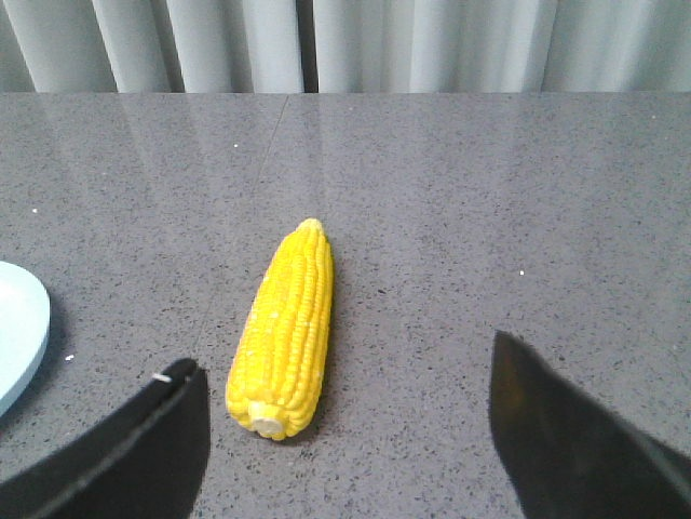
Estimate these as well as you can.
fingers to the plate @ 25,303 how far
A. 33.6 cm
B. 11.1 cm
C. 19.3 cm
A
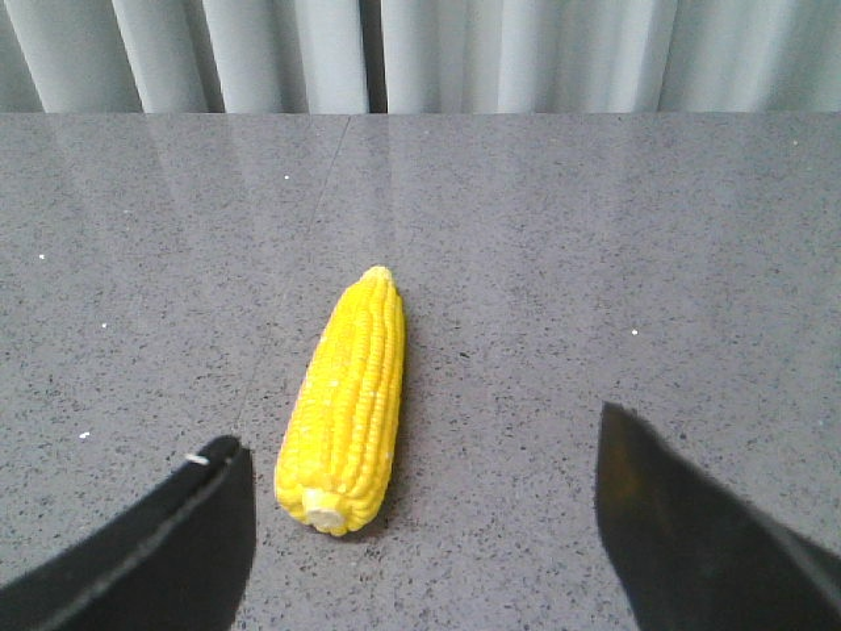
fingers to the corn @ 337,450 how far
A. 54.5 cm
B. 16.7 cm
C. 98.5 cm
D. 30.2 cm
B
